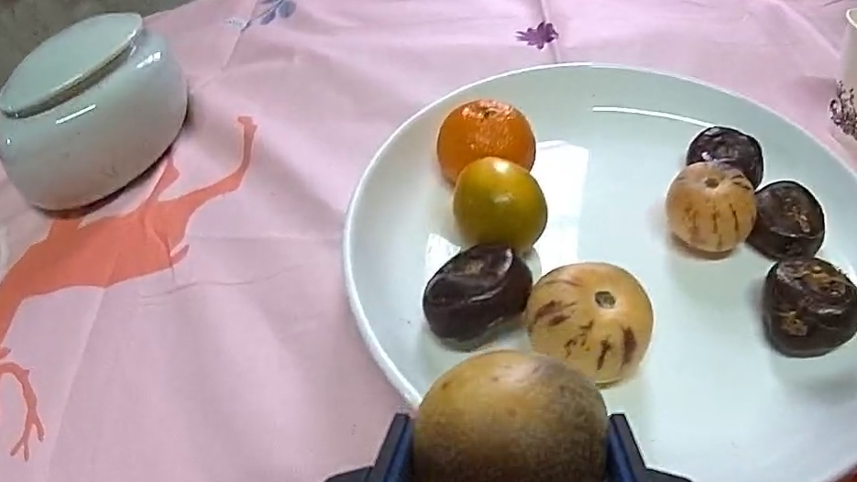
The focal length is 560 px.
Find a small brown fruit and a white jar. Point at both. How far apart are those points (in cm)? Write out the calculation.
Small brown fruit: at (590, 316), depth ≈ 18.5 cm
White jar: at (92, 109), depth ≈ 23.7 cm
Gap in the image plane ≈ 27.6 cm
Depth gap = 23.7 - 18.5 = 5.2 cm
Straight-line distance = √(gap in the image plane² + depth gap²) = √(27.6² + 5.2²) = 28.1 cm
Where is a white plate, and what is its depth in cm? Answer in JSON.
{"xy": [763, 428], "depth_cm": 19.2}
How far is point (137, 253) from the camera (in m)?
0.243
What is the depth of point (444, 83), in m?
0.331
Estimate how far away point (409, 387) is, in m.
0.169
